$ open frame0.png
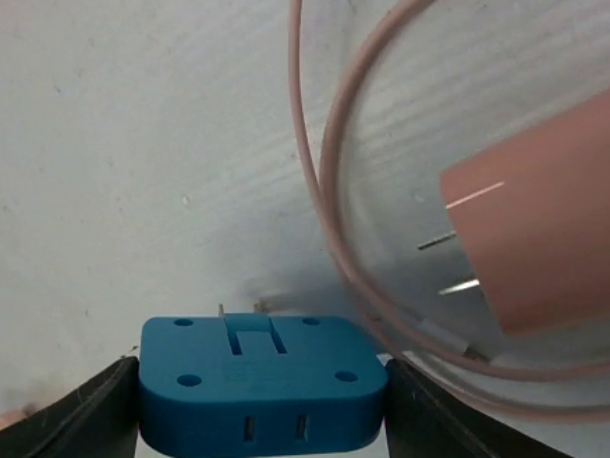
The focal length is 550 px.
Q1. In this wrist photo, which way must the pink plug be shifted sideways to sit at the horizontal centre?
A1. Left.

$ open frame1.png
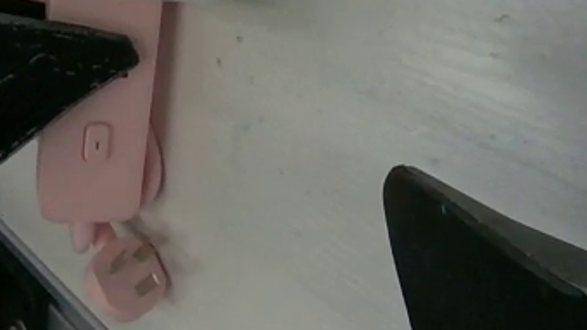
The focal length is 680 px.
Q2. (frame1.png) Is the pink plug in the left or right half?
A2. Left.

